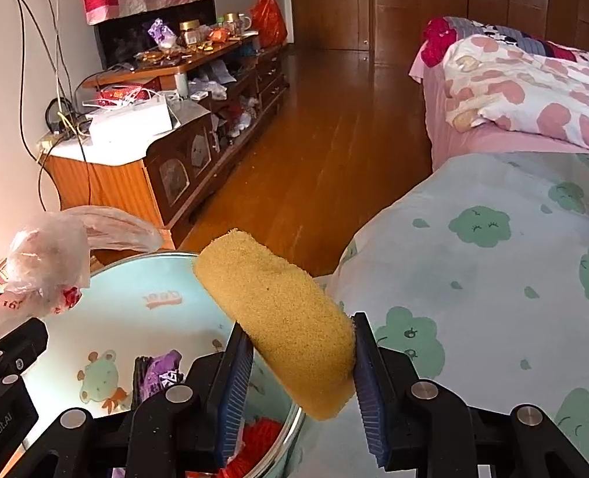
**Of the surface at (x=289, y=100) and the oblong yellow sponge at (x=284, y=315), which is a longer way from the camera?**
The surface at (x=289, y=100)

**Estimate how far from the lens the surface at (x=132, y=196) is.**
104.8cm

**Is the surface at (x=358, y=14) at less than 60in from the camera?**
No

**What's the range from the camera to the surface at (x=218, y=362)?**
9.1cm

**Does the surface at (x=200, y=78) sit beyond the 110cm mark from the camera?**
Yes

